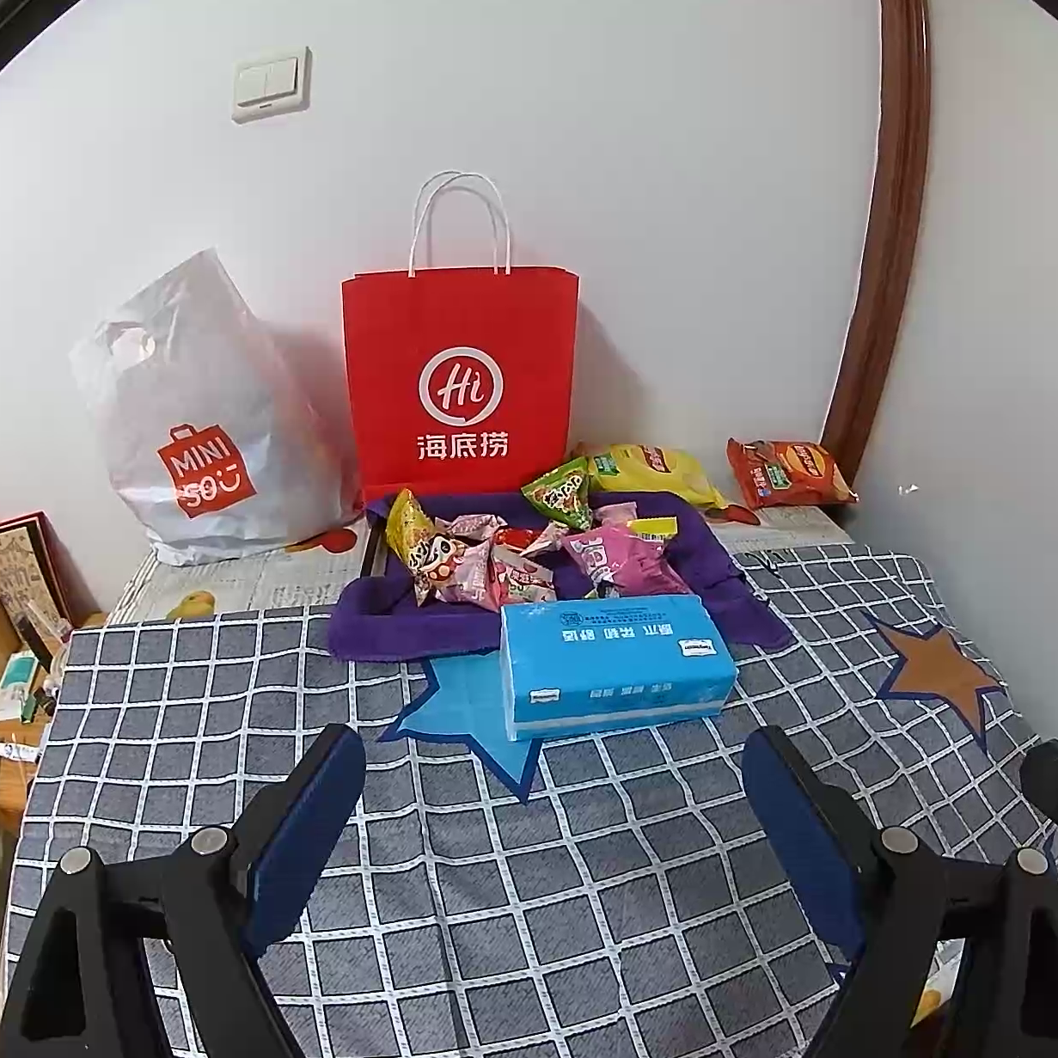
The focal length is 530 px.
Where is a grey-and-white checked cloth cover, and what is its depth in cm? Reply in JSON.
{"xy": [580, 902], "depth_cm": 25.8}
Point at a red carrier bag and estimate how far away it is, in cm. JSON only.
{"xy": [460, 377], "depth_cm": 49.3}
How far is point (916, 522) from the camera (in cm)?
62.7
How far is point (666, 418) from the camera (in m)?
0.69
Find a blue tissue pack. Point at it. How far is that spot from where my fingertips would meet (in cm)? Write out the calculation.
Where the fingertips would meet: pixel (553, 726), depth ≈ 13.1 cm
Blue tissue pack: pixel (614, 665), depth ≈ 34.2 cm
Forward = object depth − fingertip depth = 34.2 − 13.1 = 21.1 cm
Right of the fingertips ≈ 4.0 cm
Down from the fingertips ≈ 1.6 cm
Total distance = √(forward² + right² + down²) = √(21.1² + 4.0² + 1.6²) = 21.5 cm
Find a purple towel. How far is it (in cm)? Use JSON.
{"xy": [408, 622], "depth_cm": 39.0}
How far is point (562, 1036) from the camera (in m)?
0.20
